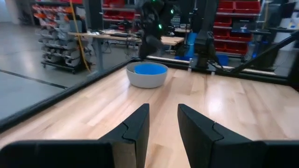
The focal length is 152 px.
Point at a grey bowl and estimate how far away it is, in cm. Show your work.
Pixel: (146, 76)
Edge pixels: (127, 75), (167, 75)
Apparent size = 167 - 127 = 40 px
Real size ≈ 14.2 cm
Depth = focal length * real size / apparent size = 152 * 14.2 / 40 = 54.0 cm
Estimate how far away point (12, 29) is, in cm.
516.7
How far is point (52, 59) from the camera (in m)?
3.18
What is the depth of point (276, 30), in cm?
307.1
